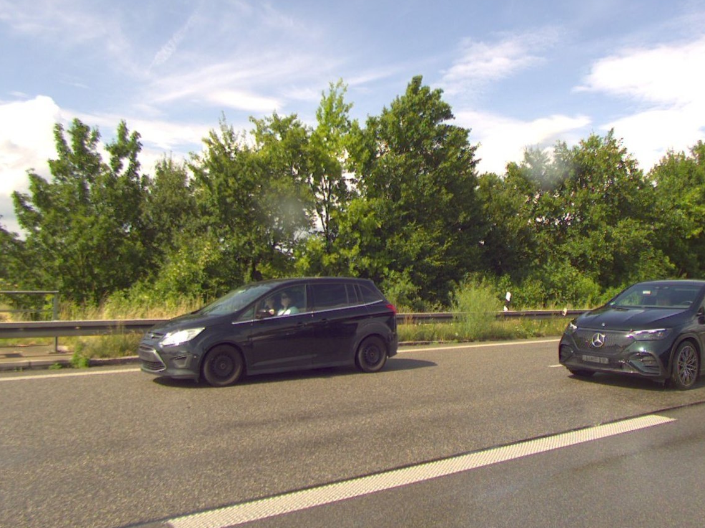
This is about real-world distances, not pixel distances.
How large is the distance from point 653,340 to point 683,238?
2859 centimetres

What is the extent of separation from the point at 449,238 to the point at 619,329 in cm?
1415

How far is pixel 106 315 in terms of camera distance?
14.8 metres

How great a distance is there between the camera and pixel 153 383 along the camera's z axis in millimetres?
9167

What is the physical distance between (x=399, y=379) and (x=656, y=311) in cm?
407

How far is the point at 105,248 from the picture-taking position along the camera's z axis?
2265 centimetres

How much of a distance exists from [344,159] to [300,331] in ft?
39.0

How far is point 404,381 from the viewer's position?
9378mm

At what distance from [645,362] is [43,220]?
54.5 ft

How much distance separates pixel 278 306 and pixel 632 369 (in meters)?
5.37

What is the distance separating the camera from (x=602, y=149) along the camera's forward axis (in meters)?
32.1

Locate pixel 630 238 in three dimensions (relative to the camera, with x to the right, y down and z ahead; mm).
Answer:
(13532, -1159, 30133)

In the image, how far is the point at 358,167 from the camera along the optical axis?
2152 centimetres

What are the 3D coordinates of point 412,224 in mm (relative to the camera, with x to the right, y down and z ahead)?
(2157, -1352, 22058)

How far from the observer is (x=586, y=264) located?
3182 cm

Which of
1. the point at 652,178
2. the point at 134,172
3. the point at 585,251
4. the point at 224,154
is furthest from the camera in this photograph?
the point at 652,178

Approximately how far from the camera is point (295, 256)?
67.1ft

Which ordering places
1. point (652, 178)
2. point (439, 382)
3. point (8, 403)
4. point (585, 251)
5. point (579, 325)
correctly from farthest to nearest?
point (652, 178)
point (585, 251)
point (579, 325)
point (439, 382)
point (8, 403)

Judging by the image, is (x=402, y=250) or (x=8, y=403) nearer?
(x=8, y=403)

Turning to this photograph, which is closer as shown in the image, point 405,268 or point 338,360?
point 338,360

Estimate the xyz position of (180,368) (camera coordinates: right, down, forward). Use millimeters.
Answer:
(-2489, 1471, 8929)

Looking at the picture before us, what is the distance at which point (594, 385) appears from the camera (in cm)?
925

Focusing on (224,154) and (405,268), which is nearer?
(224,154)
